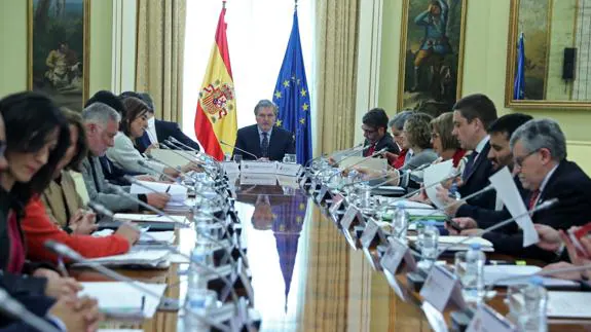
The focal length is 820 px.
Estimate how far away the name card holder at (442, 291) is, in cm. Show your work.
Edges: (442, 266), (442, 312)
Actual size ~ 12.1 cm
Size in pixels = 312 - 266 = 46 px
Depth = focal length * actual size / size in pixels = 820 * 12.1 / 46 = 215.7 cm
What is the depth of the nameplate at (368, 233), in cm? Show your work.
Edges: (375, 220), (362, 248)
Actual size ~ 12.6 cm
Size in pixels = sqrt((375 - 362)**2 + (248 - 220)**2) = 31 px
Depth = focal length * actual size / size in pixels = 820 * 12.6 / 31 = 333.3 cm
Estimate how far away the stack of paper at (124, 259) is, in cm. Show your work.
Edges: (89, 260), (169, 259)
Actual size ~ 26.2 cm
Size in pixels = sqrt((169 - 89)**2 + (260 - 259)**2) = 80 px
Depth = focal length * actual size / size in pixels = 820 * 26.2 / 80 = 268.6 cm
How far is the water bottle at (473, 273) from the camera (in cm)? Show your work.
Edges: (475, 244), (471, 303)
Actual size ~ 16.5 cm
Size in pixels = sqrt((475 - 471)**2 + (303 - 244)**2) = 59 px
Depth = focal length * actual size / size in pixels = 820 * 16.5 / 59 = 229.3 cm
